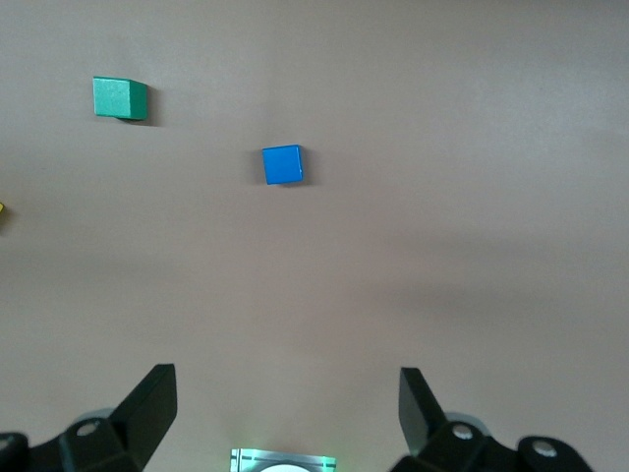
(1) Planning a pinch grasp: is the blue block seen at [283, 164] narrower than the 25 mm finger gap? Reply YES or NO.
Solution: NO
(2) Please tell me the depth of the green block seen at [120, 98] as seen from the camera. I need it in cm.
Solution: 49.7 cm
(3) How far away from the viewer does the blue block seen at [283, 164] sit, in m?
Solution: 0.521 m
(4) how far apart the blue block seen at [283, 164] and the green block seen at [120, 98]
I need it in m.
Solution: 0.230 m
